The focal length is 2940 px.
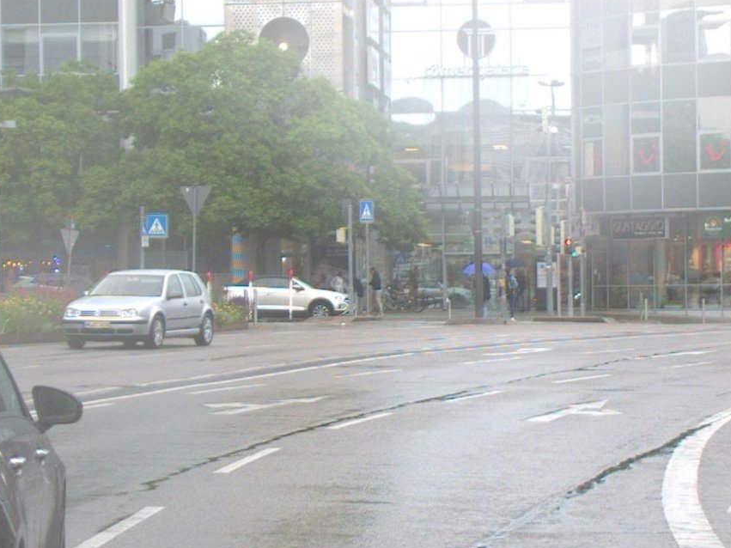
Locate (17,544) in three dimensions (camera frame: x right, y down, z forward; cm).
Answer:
(-92, 71, 774)

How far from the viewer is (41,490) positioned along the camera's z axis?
7.61 meters

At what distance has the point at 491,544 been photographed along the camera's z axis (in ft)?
54.1

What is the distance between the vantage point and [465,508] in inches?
745

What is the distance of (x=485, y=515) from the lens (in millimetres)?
18214

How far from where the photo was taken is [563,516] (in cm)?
1834

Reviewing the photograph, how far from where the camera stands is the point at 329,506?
727 inches

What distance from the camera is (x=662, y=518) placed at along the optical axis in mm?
18350

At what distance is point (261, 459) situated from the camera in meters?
23.0

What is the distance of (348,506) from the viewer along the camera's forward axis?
18.6m
